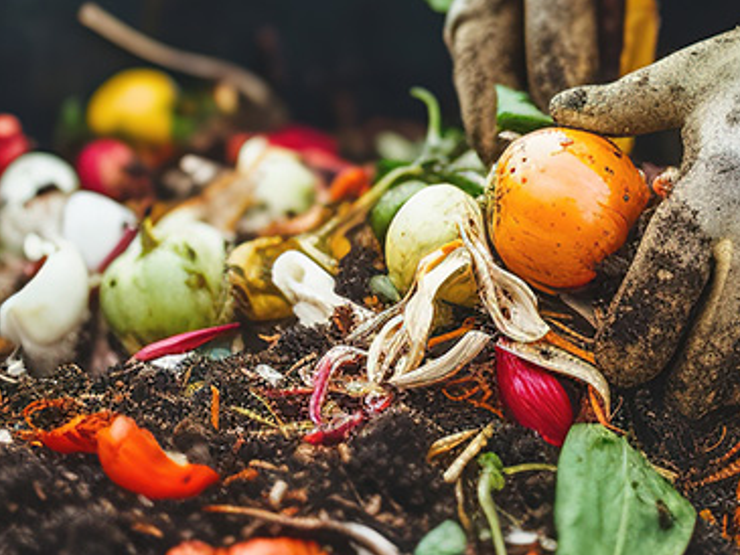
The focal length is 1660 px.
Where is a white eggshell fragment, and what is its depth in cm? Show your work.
Pixel: (49, 310)
Edges: (29, 367), (74, 248)
Apparent size = √((74 − 29)² + (367 − 248)²) = 127 px
Actual size ≈ 6.1 cm
Depth = focal length × actual size ÷ apparent size = 1660 × 6.1 ÷ 127 = 79.7 cm
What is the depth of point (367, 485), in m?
0.670
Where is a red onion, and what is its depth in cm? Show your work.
Pixel: (534, 398)
Edges: (497, 347), (564, 438)
Apparent size = √((564 − 497)² + (438 − 347)²) = 113 px
Actual size ≈ 4.8 cm
Depth = focal length × actual size ÷ apparent size = 1660 × 4.8 ÷ 113 = 70.5 cm
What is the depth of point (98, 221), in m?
0.870
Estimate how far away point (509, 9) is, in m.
0.853
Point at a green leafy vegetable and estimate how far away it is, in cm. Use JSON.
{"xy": [609, 543], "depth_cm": 64.9}
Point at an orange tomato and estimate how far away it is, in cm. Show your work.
Pixel: (562, 205)
Edges: (513, 270), (609, 140)
Apparent size = √((609 − 513)² + (270 − 140)²) = 162 px
Actual size ≈ 6.8 cm
Depth = focal length × actual size ÷ apparent size = 1660 × 6.8 ÷ 162 = 69.7 cm
